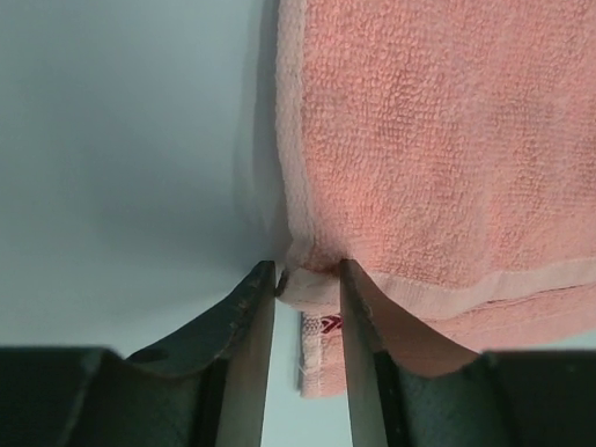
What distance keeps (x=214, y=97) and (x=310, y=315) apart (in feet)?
0.28

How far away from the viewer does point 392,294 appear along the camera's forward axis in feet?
0.56

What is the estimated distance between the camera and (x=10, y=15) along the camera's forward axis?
0.331ft

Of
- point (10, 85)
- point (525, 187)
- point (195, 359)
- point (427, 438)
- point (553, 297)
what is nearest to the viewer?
point (427, 438)

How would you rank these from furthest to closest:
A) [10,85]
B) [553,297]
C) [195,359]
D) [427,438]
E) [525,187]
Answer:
1. [553,297]
2. [525,187]
3. [10,85]
4. [195,359]
5. [427,438]

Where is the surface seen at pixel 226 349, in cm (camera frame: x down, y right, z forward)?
(2.2, -1.2, 7.9)

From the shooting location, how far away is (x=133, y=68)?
0.373 feet

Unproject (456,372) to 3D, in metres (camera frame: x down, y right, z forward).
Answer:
(0.014, 0.015, 0.041)

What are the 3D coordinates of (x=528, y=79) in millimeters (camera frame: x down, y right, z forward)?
(-51, 82, 156)

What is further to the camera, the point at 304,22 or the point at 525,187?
the point at 525,187

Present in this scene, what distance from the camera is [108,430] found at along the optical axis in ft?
0.12

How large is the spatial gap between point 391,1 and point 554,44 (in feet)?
0.22

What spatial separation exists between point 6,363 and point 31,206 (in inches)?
3.81

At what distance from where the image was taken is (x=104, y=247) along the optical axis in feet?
0.42

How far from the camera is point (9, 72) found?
105 millimetres

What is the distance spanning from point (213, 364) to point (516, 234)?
6.02 inches

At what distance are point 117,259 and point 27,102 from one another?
47 mm

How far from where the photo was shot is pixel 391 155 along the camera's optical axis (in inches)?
5.82

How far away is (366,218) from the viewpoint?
155 mm

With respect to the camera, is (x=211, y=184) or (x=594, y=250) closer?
(x=211, y=184)

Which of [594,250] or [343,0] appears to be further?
[594,250]

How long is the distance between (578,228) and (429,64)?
109 millimetres

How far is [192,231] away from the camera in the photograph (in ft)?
0.45
